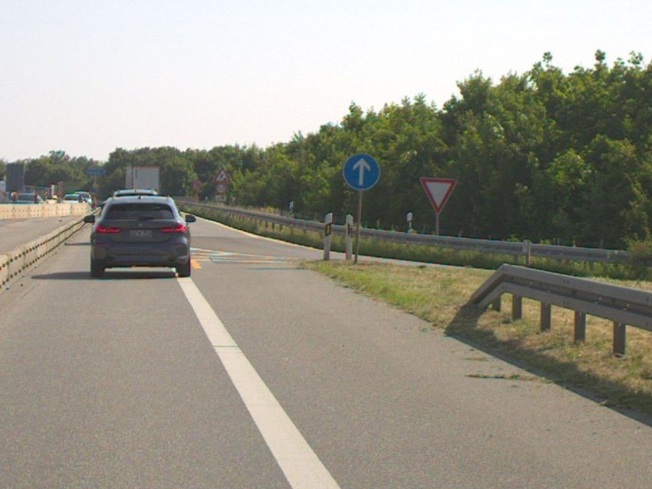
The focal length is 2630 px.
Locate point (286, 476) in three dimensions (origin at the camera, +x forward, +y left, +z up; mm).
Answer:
(14100, 210, -1232)

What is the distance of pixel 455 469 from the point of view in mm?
14666

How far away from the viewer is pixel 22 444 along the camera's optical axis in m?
15.6

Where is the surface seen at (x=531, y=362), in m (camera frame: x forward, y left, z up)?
(23.61, -1.82, -1.04)

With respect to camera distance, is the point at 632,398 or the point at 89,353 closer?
the point at 632,398

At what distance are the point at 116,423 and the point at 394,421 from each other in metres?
1.87

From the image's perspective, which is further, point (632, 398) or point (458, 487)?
point (632, 398)

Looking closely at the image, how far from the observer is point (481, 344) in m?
26.4

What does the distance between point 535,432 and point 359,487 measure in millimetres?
3349

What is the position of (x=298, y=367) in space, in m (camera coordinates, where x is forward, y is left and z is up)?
(22.69, 0.24, -1.05)

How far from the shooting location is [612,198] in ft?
244

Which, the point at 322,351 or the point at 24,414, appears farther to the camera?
the point at 322,351

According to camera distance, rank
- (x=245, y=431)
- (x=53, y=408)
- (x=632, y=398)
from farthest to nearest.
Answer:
(x=632, y=398)
(x=53, y=408)
(x=245, y=431)

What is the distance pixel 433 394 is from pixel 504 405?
94 centimetres

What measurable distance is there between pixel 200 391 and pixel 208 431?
3.32 metres

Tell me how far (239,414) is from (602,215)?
59.9m

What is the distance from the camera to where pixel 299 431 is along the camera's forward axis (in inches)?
655

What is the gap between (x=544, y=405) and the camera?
1885 cm

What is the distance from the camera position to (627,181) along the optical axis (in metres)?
75.5

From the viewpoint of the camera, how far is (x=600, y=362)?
2252 cm

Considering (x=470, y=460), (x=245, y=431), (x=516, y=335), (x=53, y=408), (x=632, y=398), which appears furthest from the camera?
(x=516, y=335)

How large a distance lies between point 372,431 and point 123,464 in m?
2.46

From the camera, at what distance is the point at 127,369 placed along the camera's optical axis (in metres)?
22.1
